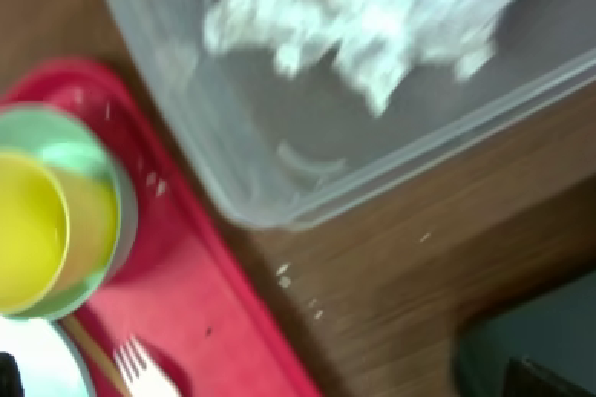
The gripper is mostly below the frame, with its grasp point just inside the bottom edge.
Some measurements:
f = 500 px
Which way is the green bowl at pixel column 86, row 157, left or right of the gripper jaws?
Left.

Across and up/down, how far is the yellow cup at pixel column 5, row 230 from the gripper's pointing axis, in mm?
Move the gripper 131 millimetres left and 50 millimetres down.

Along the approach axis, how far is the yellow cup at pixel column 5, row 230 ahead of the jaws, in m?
Roughly 0.150 metres.

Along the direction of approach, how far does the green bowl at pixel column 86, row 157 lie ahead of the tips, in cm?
Roughly 18.2 centimetres ahead of the tips.

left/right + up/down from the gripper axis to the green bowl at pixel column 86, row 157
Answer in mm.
To line the gripper up with the green bowl at pixel column 86, row 157 in its own frame, it should move 95 millimetres left and 22 millimetres down.

